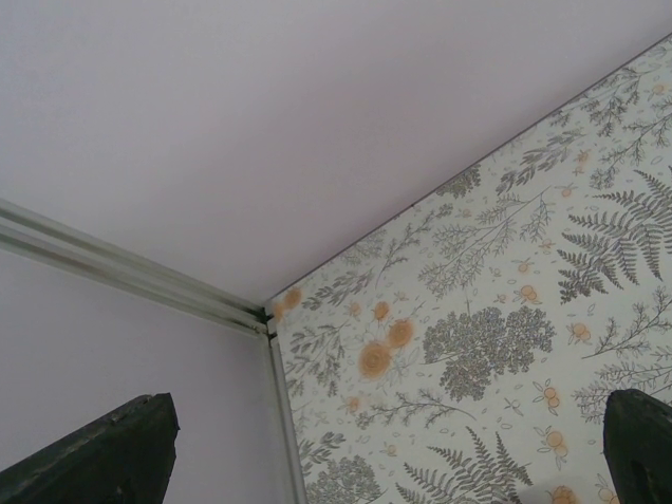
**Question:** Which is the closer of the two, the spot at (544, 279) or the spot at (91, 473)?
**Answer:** Checking the spot at (544, 279) against the spot at (91, 473), the one with less depth is the spot at (91, 473).

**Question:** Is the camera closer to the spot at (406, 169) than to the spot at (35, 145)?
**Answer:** nope

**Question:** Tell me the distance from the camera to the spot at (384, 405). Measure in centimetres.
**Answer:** The distance between the lens and the spot at (384, 405) is 46.7cm.

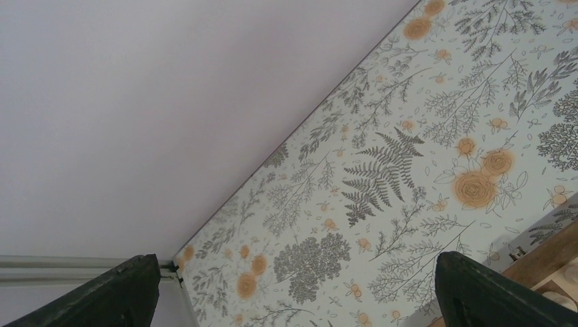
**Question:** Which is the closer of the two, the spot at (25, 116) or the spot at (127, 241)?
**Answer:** Checking the spot at (25, 116) against the spot at (127, 241), the one with less depth is the spot at (25, 116).

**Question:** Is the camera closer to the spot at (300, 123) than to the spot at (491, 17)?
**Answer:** nope

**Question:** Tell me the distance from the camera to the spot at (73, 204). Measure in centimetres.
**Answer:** The distance between the lens and the spot at (73, 204) is 41.4cm.

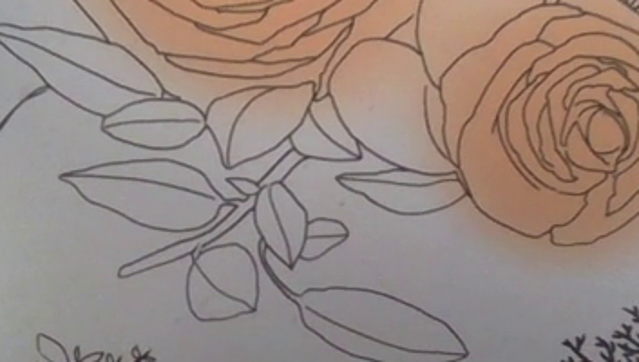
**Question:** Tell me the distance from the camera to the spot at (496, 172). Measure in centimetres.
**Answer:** The distance between the lens and the spot at (496, 172) is 8.8cm.

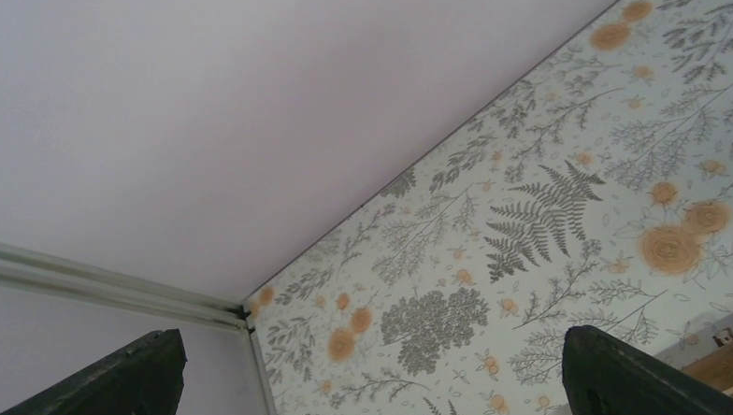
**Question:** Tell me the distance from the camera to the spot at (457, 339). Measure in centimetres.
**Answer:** The distance between the lens and the spot at (457, 339) is 43.5cm.

